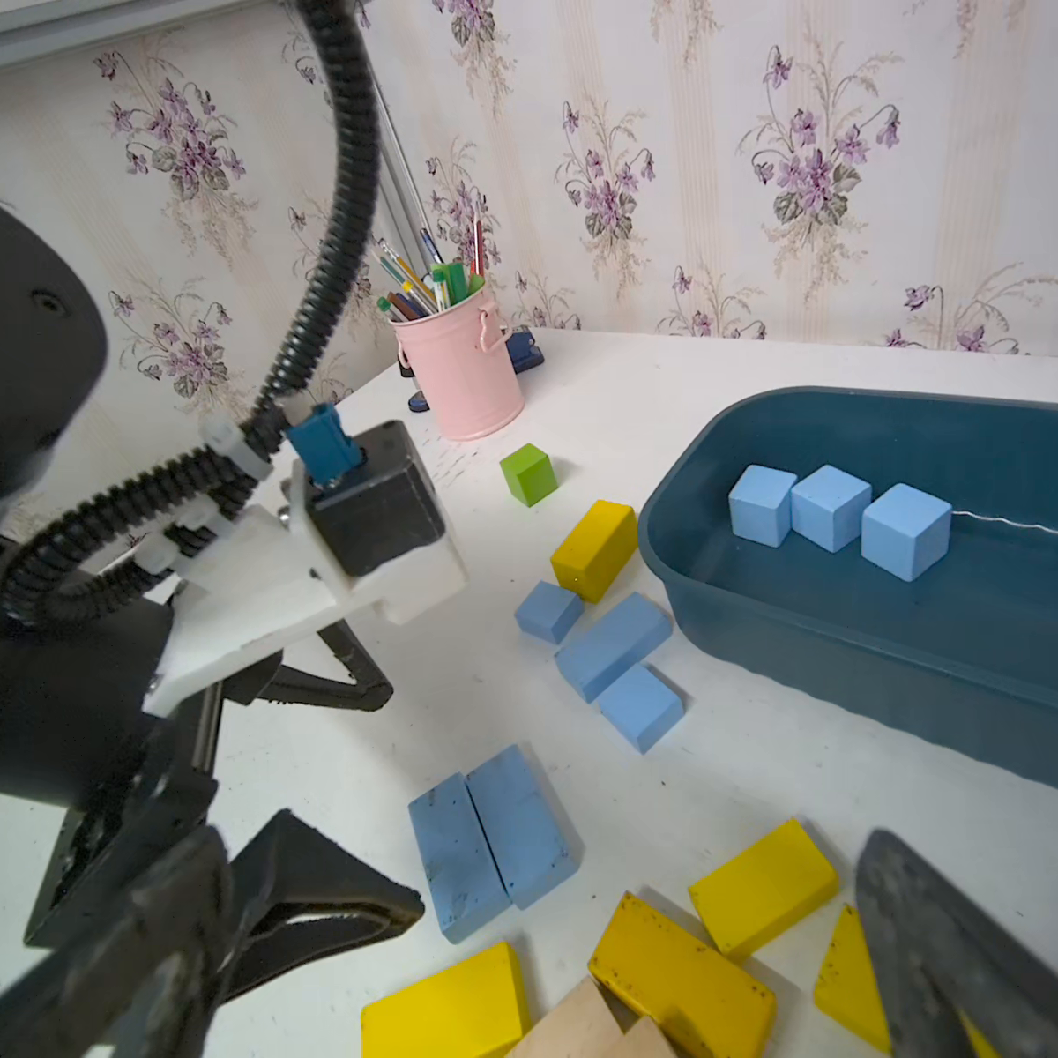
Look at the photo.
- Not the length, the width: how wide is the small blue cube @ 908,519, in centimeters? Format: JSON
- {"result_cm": 4.5}
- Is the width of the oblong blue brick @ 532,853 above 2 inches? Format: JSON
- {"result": false}
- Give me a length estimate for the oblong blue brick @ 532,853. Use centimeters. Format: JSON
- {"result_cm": 6.2}
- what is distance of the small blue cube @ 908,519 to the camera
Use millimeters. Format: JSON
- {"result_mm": 308}
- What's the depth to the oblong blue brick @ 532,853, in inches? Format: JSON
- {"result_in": 9.9}
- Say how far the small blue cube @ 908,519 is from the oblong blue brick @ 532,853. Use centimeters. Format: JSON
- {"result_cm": 24.1}
